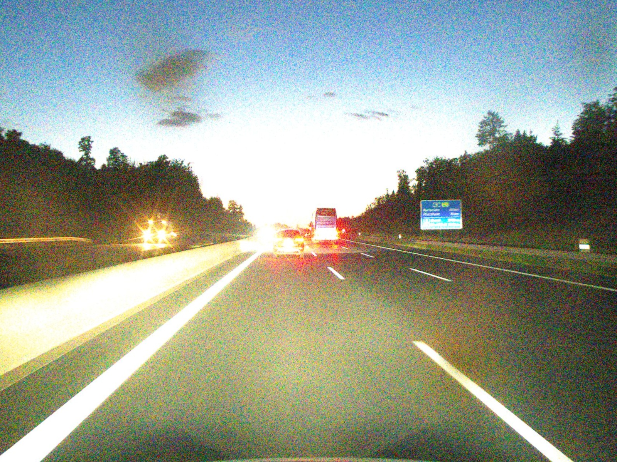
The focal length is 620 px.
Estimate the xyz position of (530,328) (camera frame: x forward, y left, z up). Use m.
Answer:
(10.35, -3.66, -1.54)

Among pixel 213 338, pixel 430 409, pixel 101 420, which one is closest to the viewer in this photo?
pixel 101 420

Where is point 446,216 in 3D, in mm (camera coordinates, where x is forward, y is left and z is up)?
(67388, -14836, 1467)

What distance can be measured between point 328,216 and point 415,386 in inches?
2567

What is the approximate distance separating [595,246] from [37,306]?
1049 inches

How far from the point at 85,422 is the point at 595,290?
51.8 ft

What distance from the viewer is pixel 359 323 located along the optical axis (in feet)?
35.0

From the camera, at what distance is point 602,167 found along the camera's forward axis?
51.0 meters

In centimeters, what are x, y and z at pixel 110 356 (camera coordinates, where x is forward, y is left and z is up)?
(749, 240, -145)

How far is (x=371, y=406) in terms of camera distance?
568 cm

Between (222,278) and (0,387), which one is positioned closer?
(0,387)

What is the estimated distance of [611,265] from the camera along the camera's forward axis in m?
24.9

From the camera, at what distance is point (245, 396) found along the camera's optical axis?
5821 mm

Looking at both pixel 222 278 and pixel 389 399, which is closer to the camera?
pixel 389 399

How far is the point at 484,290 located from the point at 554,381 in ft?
35.8

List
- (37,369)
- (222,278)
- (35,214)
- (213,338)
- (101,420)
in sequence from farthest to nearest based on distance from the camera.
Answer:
(35,214) > (222,278) > (213,338) > (37,369) > (101,420)

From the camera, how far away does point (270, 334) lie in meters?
9.31

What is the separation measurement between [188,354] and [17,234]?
55.0m

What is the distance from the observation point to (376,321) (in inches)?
426

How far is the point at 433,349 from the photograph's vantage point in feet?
27.5

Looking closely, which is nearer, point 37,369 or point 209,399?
point 209,399

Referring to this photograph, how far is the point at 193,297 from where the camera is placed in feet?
46.9

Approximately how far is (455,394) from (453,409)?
513 millimetres
